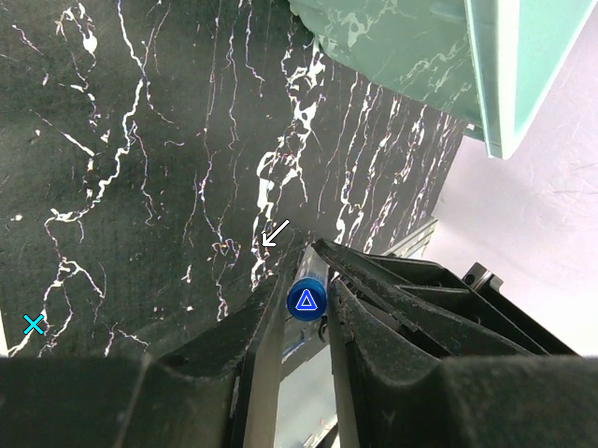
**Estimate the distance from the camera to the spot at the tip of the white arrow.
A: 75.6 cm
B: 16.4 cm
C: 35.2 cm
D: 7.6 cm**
C: 35.2 cm

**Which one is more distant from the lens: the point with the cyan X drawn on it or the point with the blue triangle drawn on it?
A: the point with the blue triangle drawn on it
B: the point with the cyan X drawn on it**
B: the point with the cyan X drawn on it

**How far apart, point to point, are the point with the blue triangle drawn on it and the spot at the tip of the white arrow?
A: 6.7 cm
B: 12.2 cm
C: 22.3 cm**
C: 22.3 cm

